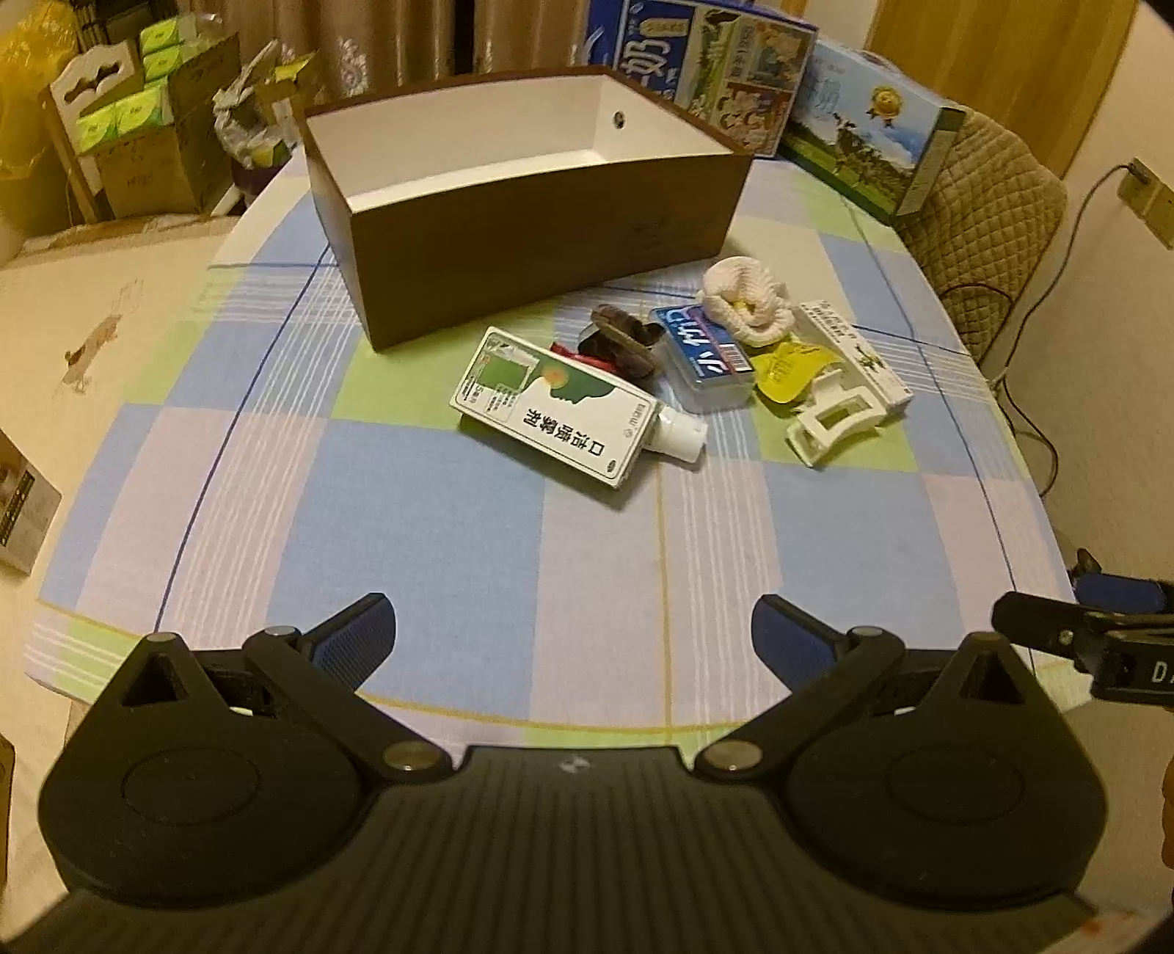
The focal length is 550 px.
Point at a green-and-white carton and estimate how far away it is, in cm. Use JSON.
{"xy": [555, 408], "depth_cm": 31.4}
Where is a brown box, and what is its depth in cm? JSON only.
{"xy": [529, 243], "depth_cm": 37.1}
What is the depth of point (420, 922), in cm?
3.5
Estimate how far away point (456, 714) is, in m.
0.245
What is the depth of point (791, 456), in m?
0.366
